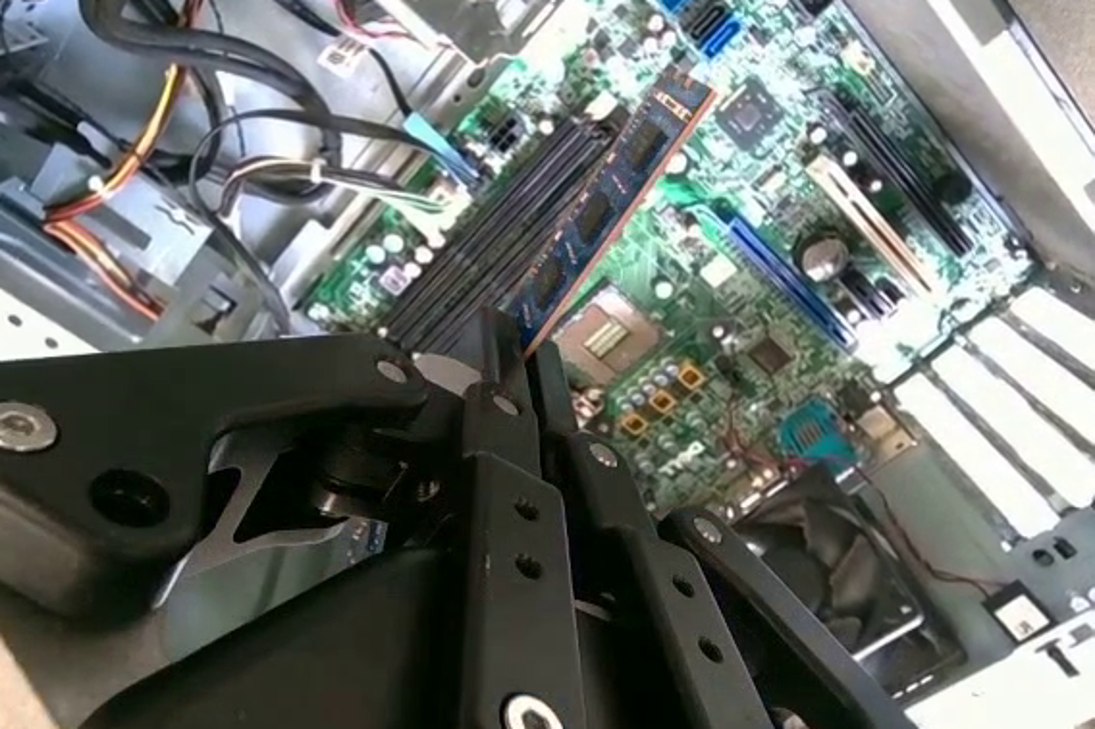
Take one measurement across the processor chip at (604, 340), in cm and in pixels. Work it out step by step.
Real span ≈ 4.0 cm
Opposite edges: (577, 368), (636, 309)
Span in the image = sqrt((636 - 577)^2 + (368 - 309)^2) = 83 px
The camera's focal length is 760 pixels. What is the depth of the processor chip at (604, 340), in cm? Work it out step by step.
Distance = focal length * real span / span in the image = 760 * 4.0 / 83 = 36.6 cm
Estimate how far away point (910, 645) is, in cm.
28.0
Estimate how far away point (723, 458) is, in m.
0.404
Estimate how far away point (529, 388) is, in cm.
13.4
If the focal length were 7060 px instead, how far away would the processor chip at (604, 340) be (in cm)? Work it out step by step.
Distance = focal length * real span / span in the image = 7060 * 4.0 / 83 = 340.2 cm
